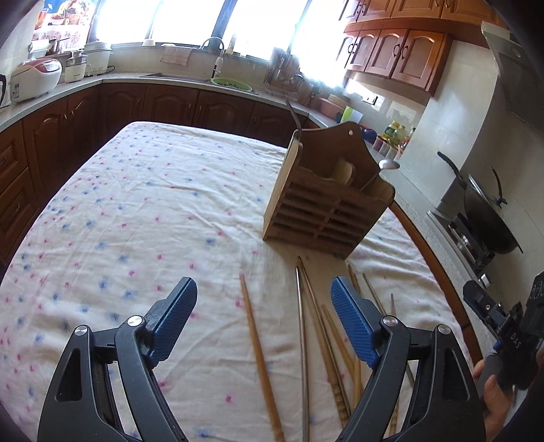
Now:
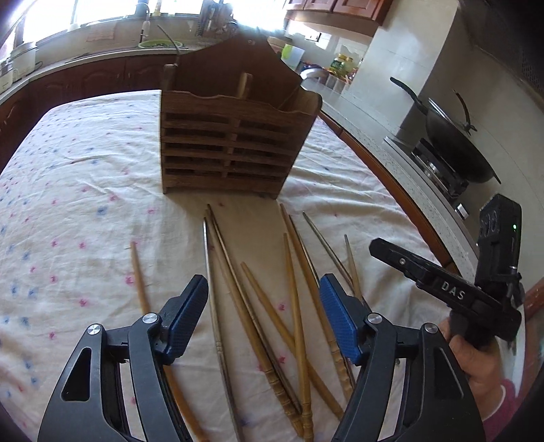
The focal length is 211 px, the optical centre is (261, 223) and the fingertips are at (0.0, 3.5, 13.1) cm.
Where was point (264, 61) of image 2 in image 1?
[356, 148]
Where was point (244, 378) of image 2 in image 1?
[316, 387]
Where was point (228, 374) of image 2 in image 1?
[307, 382]
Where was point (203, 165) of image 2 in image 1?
[302, 225]
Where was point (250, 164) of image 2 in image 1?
[336, 231]
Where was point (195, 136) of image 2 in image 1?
[304, 203]
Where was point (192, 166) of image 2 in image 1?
[294, 224]
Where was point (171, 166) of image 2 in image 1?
[279, 221]
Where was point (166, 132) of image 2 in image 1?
[285, 195]
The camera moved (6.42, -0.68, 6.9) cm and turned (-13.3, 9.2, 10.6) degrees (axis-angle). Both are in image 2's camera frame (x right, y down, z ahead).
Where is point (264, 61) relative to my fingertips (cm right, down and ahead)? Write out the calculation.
Same point in image 1: (356, 148)
Lens distortion: too large to triangulate
Depth ≈ 17.6 cm
Right of the camera ≈ 0.2 cm
Down from the camera ≈ -17.4 cm
From the fingertips = (right, down, depth) - fingertips = (0.2, -17.4, 17.6) - (0.0, 3.5, 13.1) = (0.2, -20.9, 4.5) cm
Between the fingers? no
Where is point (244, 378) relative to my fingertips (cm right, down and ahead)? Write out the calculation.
Same point in image 1: (316, 387)
Lens distortion: too large to triangulate
Depth ≈ 12.6 cm
Right of the camera ≈ -1.3 cm
Down from the camera ≈ 11.7 cm
From the fingertips = (right, down, depth) - fingertips = (-1.3, 11.7, 12.6) - (0.0, 3.5, 13.1) = (-1.3, 8.2, -0.5) cm
Between the fingers? no
